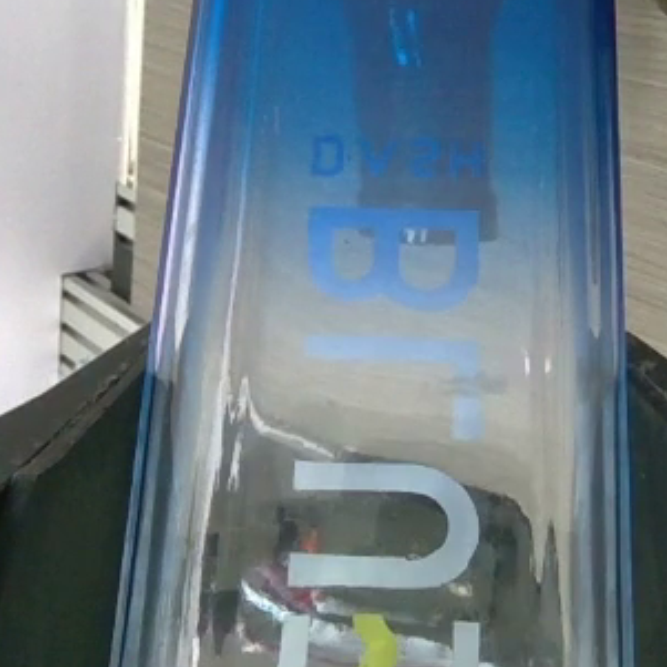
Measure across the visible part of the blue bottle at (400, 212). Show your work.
Actual size ≈ 5.6 cm
Endpoints: (169, 212), (617, 212)
Apparent size = 617 − 169 = 448 px
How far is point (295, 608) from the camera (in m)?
0.10
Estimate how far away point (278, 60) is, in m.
0.13
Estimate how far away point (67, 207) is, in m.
0.77
